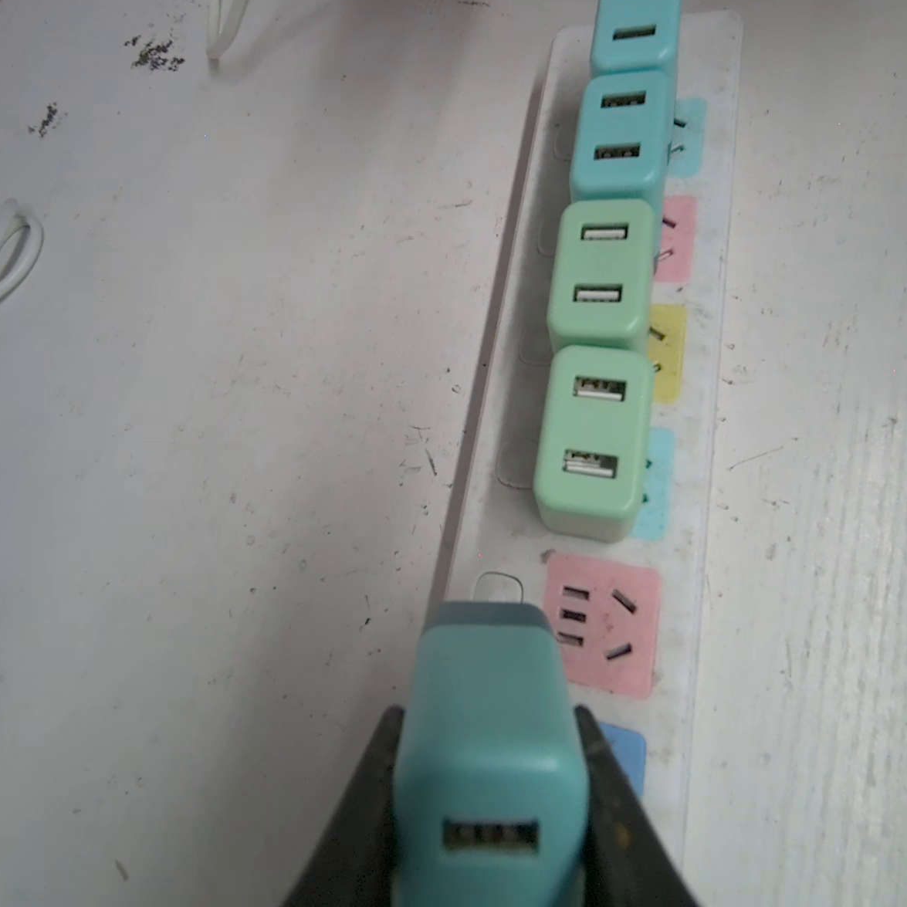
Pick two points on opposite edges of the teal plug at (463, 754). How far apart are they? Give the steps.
Real size ~ 2.6 cm
Edge pixels: (396, 753), (585, 756)
Size in the image = sqrt((585 - 396)**2 + (756 - 753)**2) = 189 px
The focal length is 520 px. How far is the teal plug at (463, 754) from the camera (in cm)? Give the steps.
Distance from the camera = focal length * real size / size in the image = 520 * 2.6 / 189 = 7.2 cm
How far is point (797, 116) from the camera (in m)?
0.221
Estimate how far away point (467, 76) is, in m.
0.277
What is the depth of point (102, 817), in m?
0.209
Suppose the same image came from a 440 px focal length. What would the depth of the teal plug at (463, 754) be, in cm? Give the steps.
Distance from the camera = focal length * real size / size in the image = 440 * 2.6 / 189 = 6.1 cm
